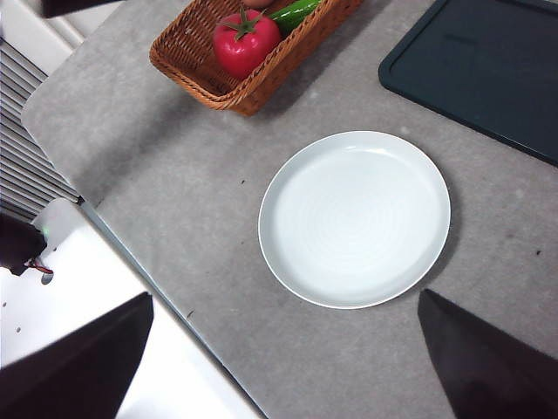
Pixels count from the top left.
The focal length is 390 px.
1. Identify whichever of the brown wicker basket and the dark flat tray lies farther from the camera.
The brown wicker basket
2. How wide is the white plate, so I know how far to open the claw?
0.185 meters
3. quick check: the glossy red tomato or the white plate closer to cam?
The white plate
